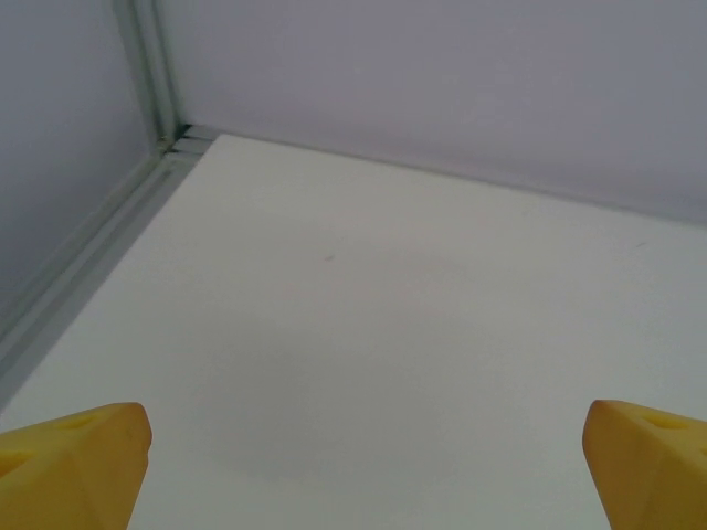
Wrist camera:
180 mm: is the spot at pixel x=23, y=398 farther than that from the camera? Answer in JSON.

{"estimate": true}

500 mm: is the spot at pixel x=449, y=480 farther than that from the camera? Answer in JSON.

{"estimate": false}

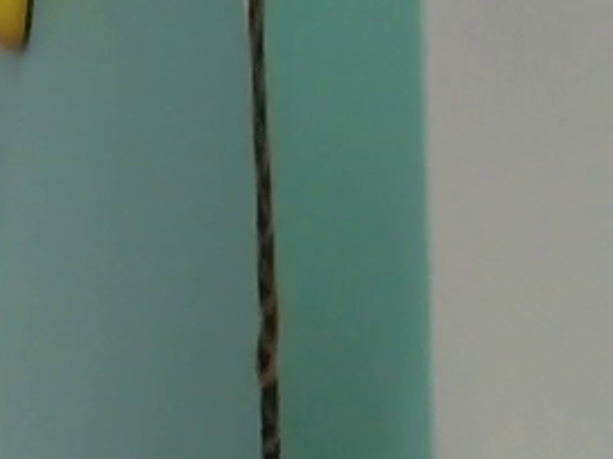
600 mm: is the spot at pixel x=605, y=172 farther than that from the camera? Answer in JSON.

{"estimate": false}

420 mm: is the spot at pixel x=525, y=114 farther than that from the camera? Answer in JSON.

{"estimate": false}

